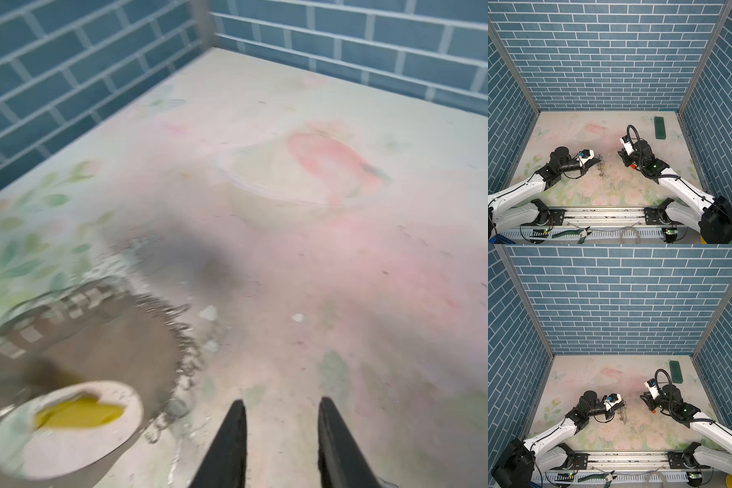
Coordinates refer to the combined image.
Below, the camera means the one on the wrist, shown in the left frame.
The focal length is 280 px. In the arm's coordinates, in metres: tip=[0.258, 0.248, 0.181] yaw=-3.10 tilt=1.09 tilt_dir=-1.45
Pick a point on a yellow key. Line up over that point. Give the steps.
Yellow key: at (79, 412)
Spot straight below the gripper: (308, 441)
Error right in the picture ≈ -0.221 m
Error up in the picture ≈ 0.026 m
Picture right, in the arm's axes = (cos(yaw), sin(yaw)) = (cos(-3.10), sin(-3.10)) = (-0.999, -0.042)
Picture up, in the arm's axes = (-sin(yaw), cos(yaw)) = (0.042, -0.999)
Move = error right × picture right + error up × picture up = -0.221 × (-0.999, -0.042) + 0.026 × (0.042, -0.999) = (0.222, -0.017) m
New position = tip + move = (0.258, 0.248) + (0.222, -0.017) = (0.480, 0.231) m
Distance to move = √(0.222² + (-0.017)²) = 0.223 m
Already lined up (within 0.02 m)? 0.223 ≥ 0.02, so no
